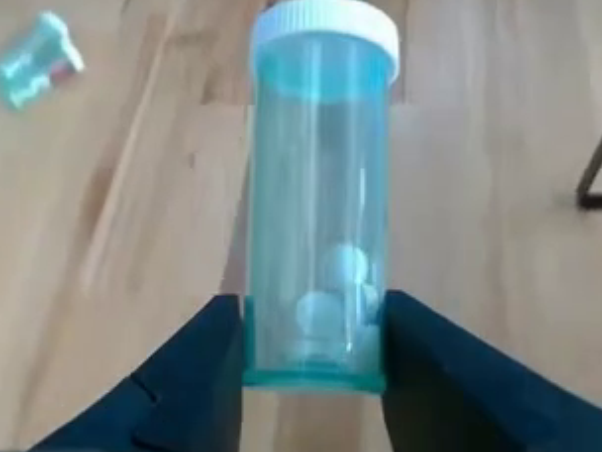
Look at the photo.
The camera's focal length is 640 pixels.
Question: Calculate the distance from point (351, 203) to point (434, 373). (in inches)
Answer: The estimated distance from point (434, 373) to point (351, 203) is 1.3 inches.

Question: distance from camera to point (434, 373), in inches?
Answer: The z-distance from the camera to point (434, 373) is 3.1 inches.

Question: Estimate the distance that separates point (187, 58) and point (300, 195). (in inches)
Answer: The distance separating point (187, 58) and point (300, 195) is roughly 15.7 inches.

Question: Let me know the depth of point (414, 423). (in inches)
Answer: In camera coordinates, point (414, 423) has a depth of 3.4 inches.

